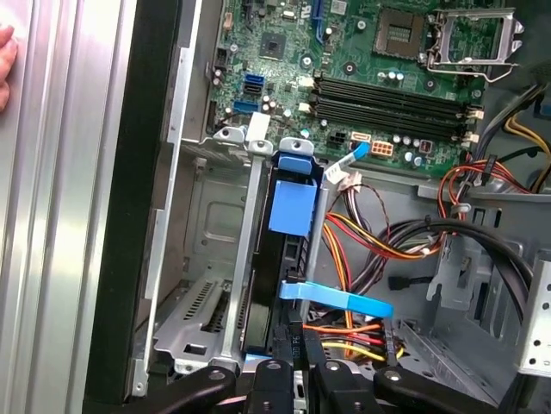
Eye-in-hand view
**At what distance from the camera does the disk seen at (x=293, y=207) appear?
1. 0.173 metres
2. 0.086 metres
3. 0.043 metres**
1. 0.173 metres

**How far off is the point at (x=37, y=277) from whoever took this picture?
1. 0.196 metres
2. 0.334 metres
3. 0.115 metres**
2. 0.334 metres

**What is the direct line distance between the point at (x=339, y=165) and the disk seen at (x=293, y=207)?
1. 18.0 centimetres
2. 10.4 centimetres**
2. 10.4 centimetres

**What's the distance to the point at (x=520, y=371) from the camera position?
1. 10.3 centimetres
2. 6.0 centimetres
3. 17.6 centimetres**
3. 17.6 centimetres

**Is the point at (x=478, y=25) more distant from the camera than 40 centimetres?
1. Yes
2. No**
2. No

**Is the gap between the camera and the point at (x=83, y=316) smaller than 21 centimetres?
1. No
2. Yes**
1. No

